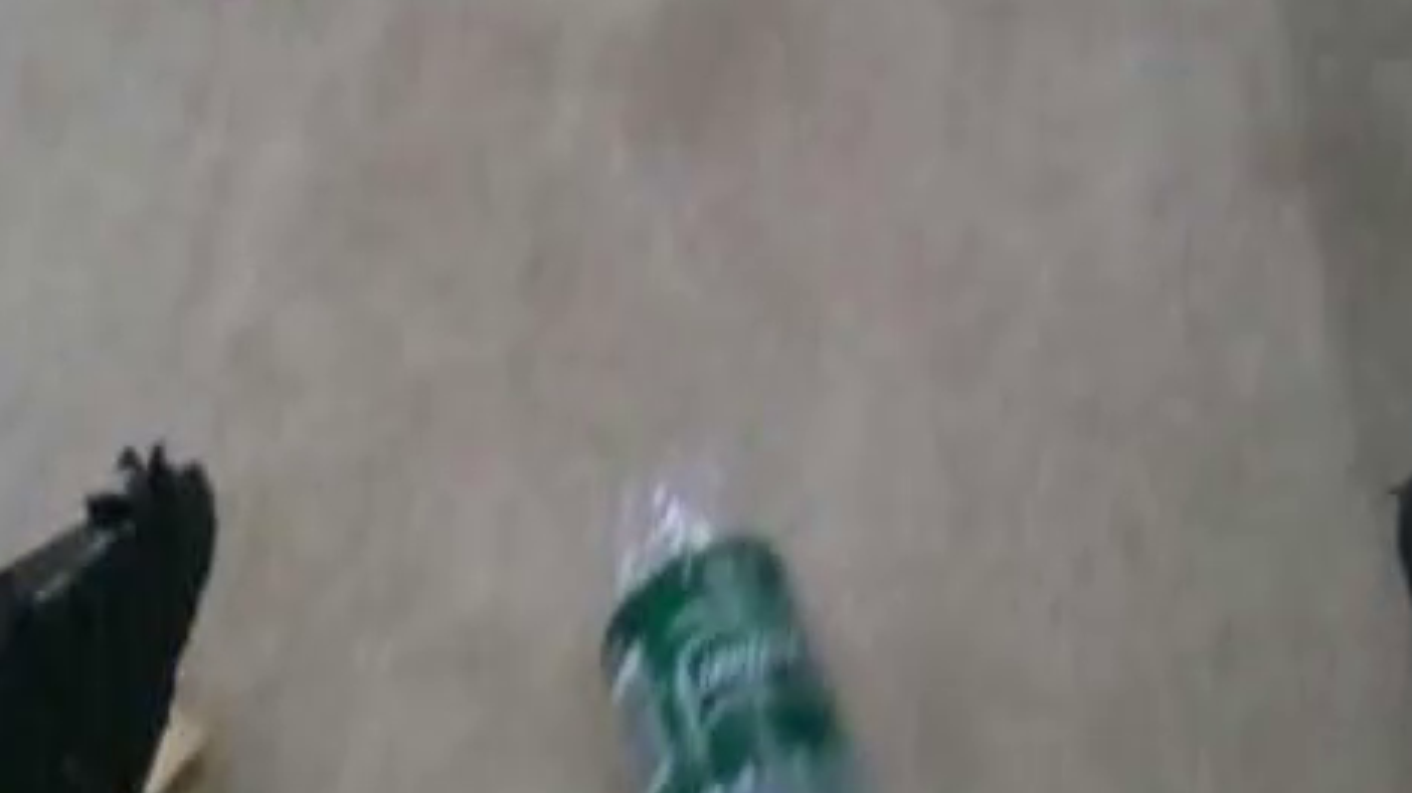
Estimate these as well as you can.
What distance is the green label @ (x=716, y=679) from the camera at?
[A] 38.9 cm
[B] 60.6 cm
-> [A] 38.9 cm
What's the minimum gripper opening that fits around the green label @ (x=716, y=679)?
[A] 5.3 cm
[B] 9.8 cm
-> [A] 5.3 cm
